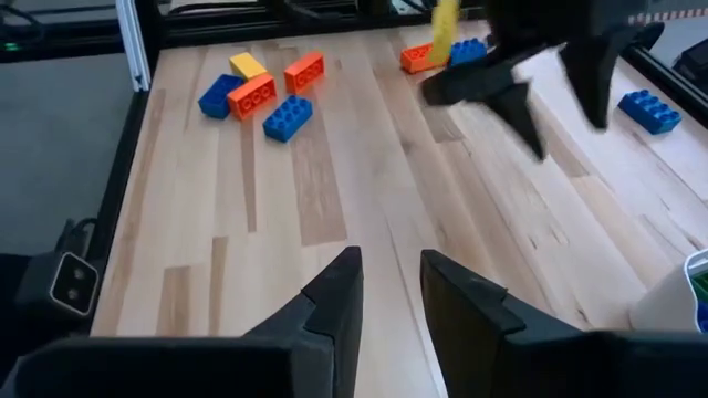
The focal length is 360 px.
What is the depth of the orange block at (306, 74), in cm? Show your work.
Real size ≈ 3.6 cm
Endpoints: (297, 60), (311, 83)
Size in the image = √((311 − 297)² + (83 − 60)²) = 27 px
Depth = focal length × real size / size in the image = 360 × 3.6 / 27 = 48.0 cm
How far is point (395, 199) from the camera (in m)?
0.39
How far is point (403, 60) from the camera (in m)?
0.53
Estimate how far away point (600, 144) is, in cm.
44.9
